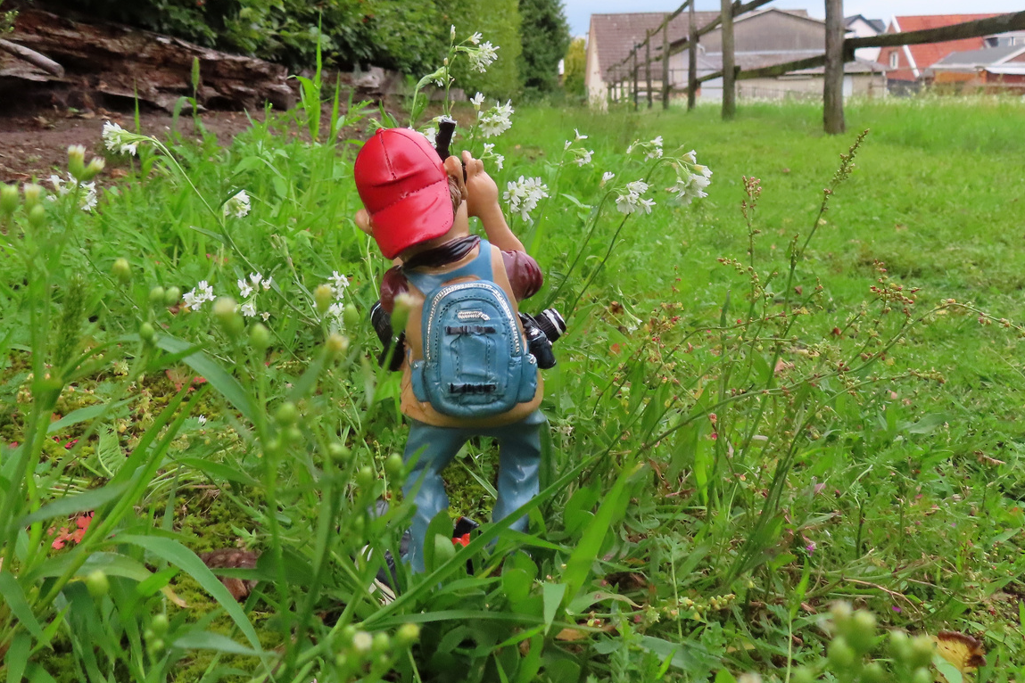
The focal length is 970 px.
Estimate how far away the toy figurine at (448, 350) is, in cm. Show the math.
Edges: (363, 146), (422, 571)
True size ≈ 17.3 cm
Size in pixels = √((422 − 363)² + (571 − 146)²) = 429 px
Distance = focal length × true size / size in pixels = 970 × 17.3 / 429 = 39.1 cm
